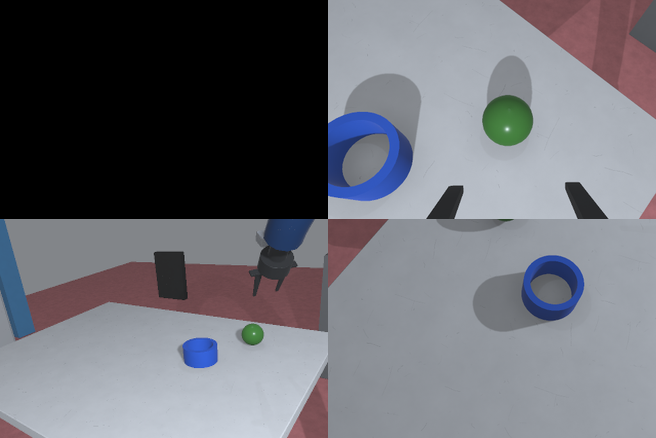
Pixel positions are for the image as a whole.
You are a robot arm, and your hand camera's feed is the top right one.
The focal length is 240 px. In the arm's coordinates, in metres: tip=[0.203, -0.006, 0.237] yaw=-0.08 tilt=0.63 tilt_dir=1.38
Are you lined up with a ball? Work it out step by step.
Ball: at (507, 120)
Where the gripper would land if lowered vertically: (503, 205)
Error right in the image ~ 0.005 m
Error up in the image ~ 0.090 m
Image right, in the arm's axes = (cos(yaw), sin(yaw)) = (cos(-0.08), sin(-0.08)) = (0.997, -0.080)
Image up, in the arm's axes = (-sin(yaw), cos(yaw)) = (0.080, 0.997)
Move = error right * image right + error up * image up = 0.005 * (0.997, -0.080) + 0.090 * (0.080, 0.997) = (0.012, 0.089) m
New position = tip + move = (0.203, -0.006) + (0.012, 0.089) = (0.215, 0.083) m
Distance to move = sqrt(0.012**2 + 0.089**2) = 0.090 m
Lined up (within 0.02 m)? 0.090 >= 0.02, so no
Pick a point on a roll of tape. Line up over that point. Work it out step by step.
Roll of tape: at (335, 150)
Where the gripper would land if lowered vertically: (503, 205)
Error right in the image ~ -0.202 m
Error up in the image ~ 0.068 m
Image right, in the arm's axes = (cos(yaw), sin(yaw)) = (cos(-0.08), sin(-0.08)) = (0.997, -0.080)
Image up, in the arm's axes = (-sin(yaw), cos(yaw)) = (0.080, 0.997)
Move = error right * image right + error up * image up = -0.202 * (0.997, -0.080) + 0.068 * (0.080, 0.997) = (-0.196, 0.084) m
New position = tip + move = (0.203, -0.006) + (-0.196, 0.084) = (0.007, 0.078) m
Distance to move = sqrt((-0.196)**2 + 0.084**2) = 0.213 m
Lined up to begin with (within 0.02 m)? 0.213 >= 0.02, so no
